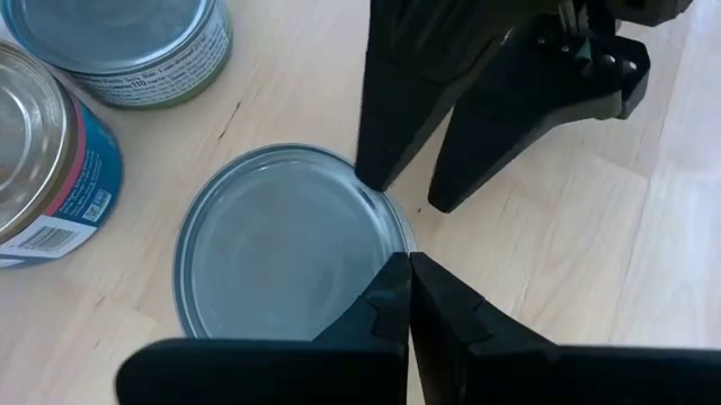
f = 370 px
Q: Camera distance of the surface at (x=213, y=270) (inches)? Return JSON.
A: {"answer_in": 5.1}
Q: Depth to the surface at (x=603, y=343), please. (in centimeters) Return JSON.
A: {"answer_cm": 16.8}
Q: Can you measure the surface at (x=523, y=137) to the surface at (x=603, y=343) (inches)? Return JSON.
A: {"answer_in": 4.2}
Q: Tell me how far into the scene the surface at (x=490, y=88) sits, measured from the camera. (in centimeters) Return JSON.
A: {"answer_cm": 15.1}
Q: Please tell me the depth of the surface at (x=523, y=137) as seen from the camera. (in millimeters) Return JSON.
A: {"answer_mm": 142}
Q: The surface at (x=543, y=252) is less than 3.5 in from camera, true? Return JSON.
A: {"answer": false}
